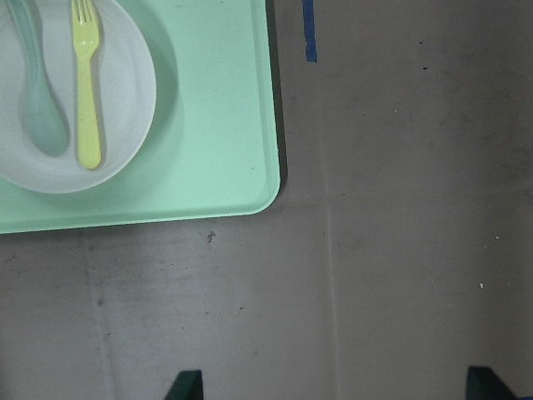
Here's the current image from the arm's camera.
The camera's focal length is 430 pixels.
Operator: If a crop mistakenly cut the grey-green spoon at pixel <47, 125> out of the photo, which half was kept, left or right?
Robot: right
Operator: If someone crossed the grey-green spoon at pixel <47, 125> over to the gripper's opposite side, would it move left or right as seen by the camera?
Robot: right
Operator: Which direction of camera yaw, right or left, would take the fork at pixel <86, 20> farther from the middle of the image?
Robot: right
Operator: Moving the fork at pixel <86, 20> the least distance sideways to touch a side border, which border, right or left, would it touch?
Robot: left
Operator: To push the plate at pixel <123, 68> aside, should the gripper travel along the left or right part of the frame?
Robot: left
